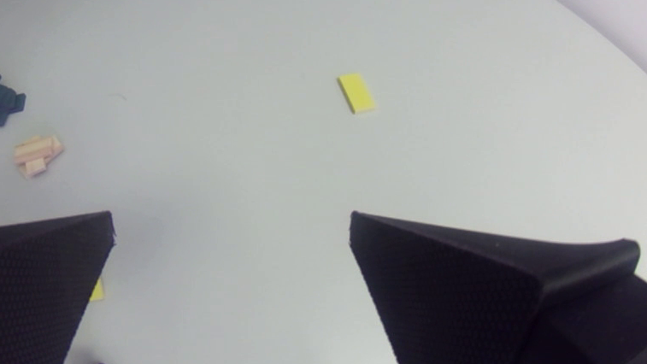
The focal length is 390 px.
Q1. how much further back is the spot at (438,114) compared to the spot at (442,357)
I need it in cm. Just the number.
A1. 28.2

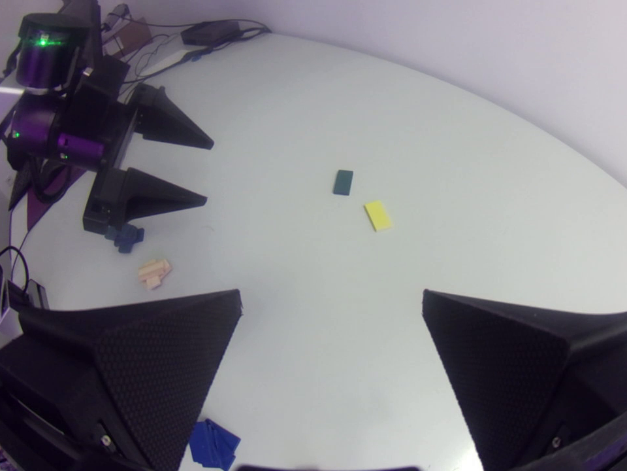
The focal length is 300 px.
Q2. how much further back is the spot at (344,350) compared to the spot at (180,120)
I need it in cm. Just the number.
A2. 4.4

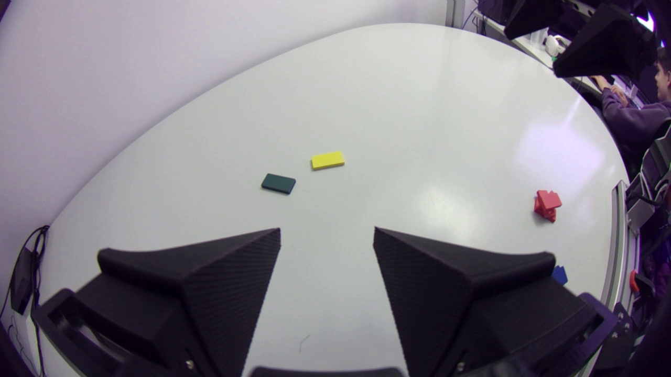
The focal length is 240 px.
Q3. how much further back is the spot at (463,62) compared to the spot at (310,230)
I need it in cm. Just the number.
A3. 23.5

